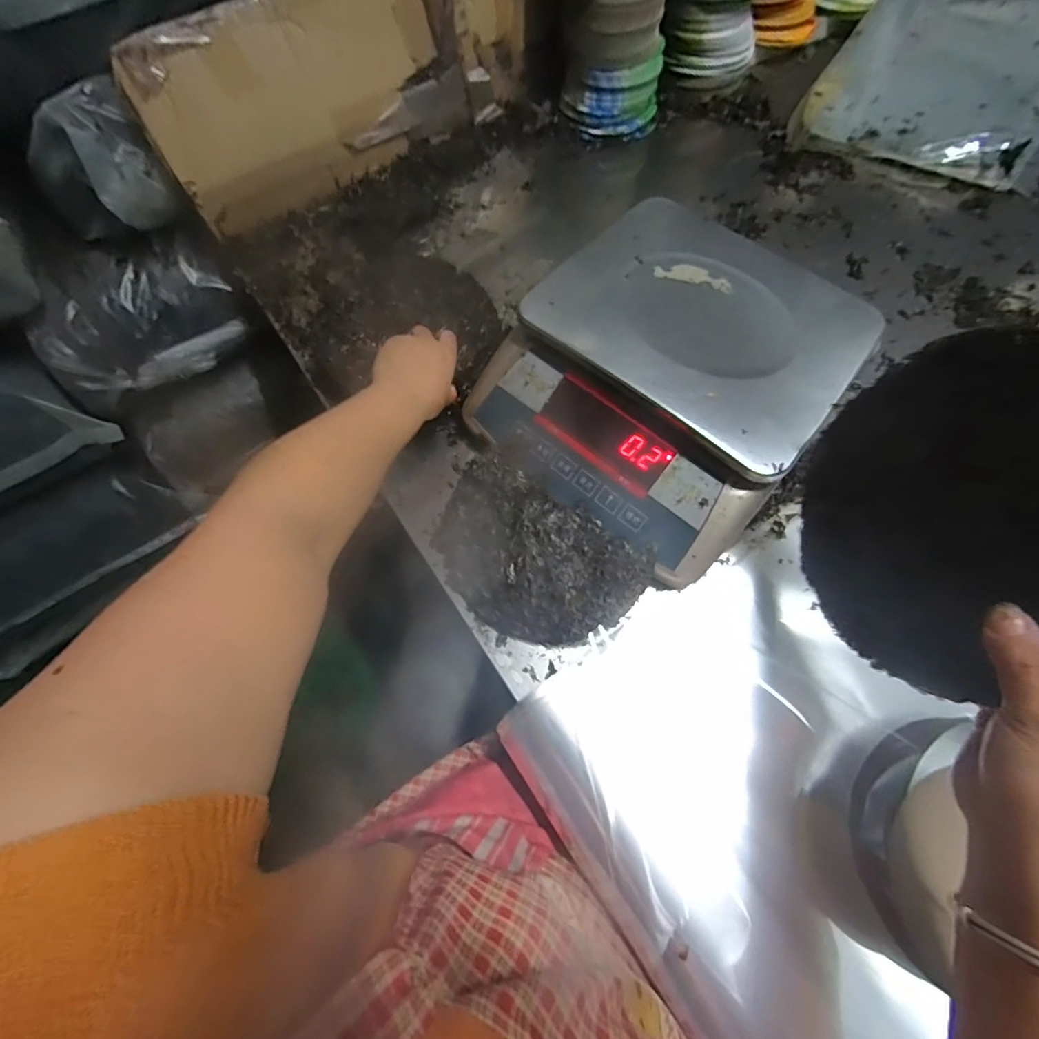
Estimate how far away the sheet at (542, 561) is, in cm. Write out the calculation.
Opposite edges: (445, 505), (619, 621)
Physical size ≈ 20.0 cm
Size in pixels = √((619 − 445)² + (621 − 505)²) = 209 px
Focal length ≈ 480 px
Distance from the camera = focal length × physical size ÷ size in pixels = 480 × 20.0 ÷ 209 = 45.9 cm
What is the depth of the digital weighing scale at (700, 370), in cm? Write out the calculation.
Opposite edges: (759, 244), (566, 504)
Physical size ≈ 31.3 cm
Size in pixels = √((759 − 566)² + (504 − 244)²) = 324 px
Distance from the camera = focal length × physical size ÷ size in pixels = 480 × 31.3 ÷ 324 = 46.4 cm
